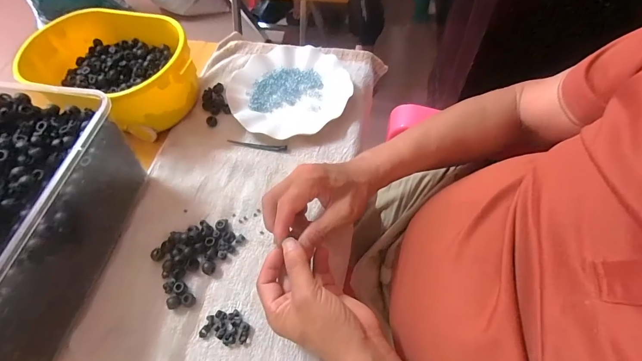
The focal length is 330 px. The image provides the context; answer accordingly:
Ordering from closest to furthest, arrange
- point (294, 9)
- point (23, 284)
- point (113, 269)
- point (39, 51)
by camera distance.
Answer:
point (23, 284)
point (113, 269)
point (39, 51)
point (294, 9)

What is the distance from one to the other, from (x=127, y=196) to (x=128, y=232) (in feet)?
0.155

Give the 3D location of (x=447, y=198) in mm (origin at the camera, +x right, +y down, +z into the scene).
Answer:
(142, 20, 375)

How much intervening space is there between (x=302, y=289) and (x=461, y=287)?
0.137m

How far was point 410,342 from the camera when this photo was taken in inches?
12.62

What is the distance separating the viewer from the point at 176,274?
0.392m

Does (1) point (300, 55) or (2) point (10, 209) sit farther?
(1) point (300, 55)

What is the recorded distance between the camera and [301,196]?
0.328 m

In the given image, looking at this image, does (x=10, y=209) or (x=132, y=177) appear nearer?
(x=10, y=209)

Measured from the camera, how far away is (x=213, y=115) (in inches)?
20.28

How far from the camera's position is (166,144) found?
19.41 inches

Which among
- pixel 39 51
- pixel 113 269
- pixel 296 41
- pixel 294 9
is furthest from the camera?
pixel 296 41

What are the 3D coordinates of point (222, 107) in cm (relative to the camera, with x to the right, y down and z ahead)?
(-15.5, -11.4, 51.8)

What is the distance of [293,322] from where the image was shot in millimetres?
298

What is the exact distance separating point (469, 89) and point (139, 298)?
622 millimetres

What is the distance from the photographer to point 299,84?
532mm

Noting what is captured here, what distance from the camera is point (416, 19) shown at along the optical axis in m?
1.420

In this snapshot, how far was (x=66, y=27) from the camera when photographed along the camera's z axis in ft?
1.658

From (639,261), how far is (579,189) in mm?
70

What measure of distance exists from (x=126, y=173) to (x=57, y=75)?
26.1cm

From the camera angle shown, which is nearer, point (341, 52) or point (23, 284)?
point (23, 284)

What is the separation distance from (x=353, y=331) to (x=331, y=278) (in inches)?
3.67

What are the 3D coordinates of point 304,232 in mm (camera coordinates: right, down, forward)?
(-17, 54, 341)
